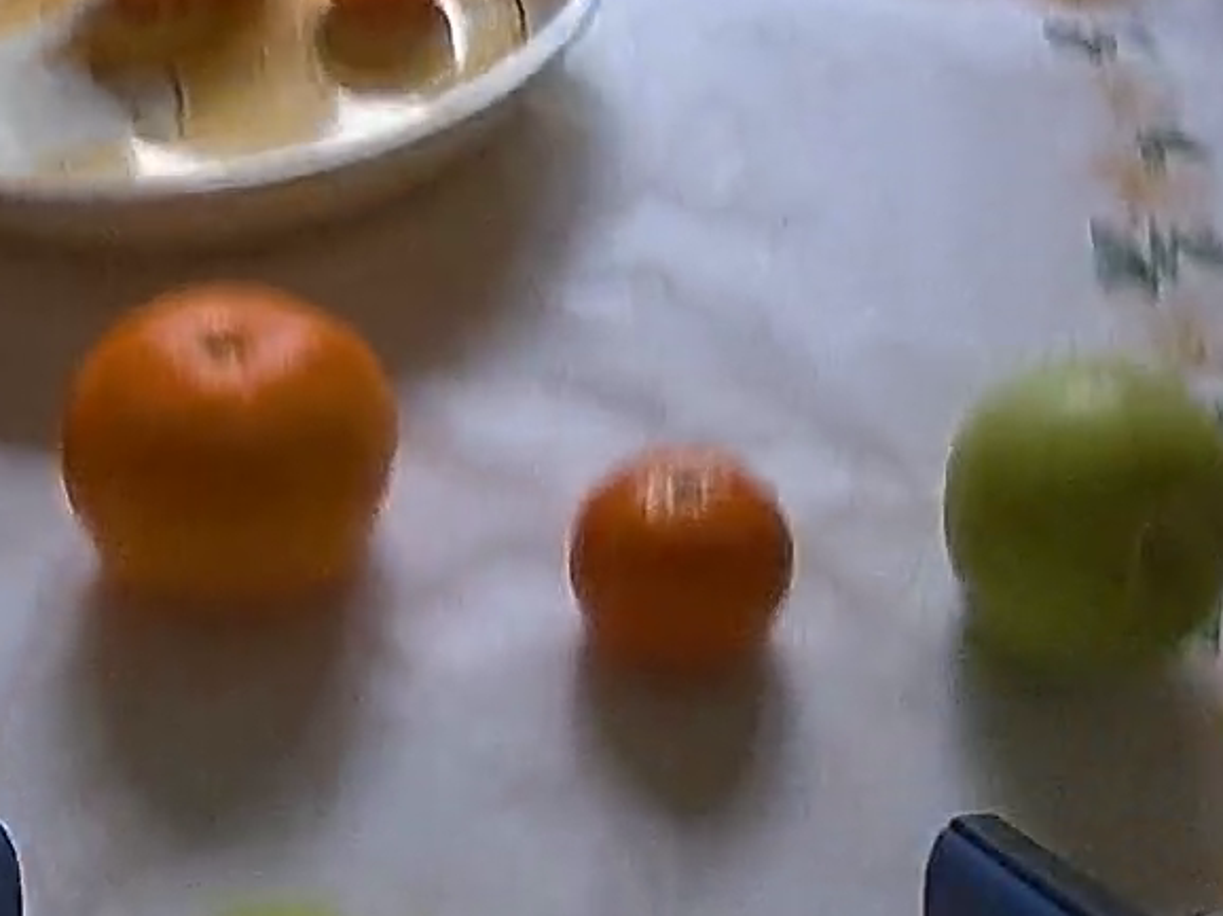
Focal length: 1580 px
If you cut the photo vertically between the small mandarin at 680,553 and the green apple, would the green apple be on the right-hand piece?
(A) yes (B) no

(A) yes

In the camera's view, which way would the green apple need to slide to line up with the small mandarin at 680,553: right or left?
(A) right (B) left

(B) left

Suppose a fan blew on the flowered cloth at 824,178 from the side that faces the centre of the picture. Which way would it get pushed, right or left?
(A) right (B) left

(A) right

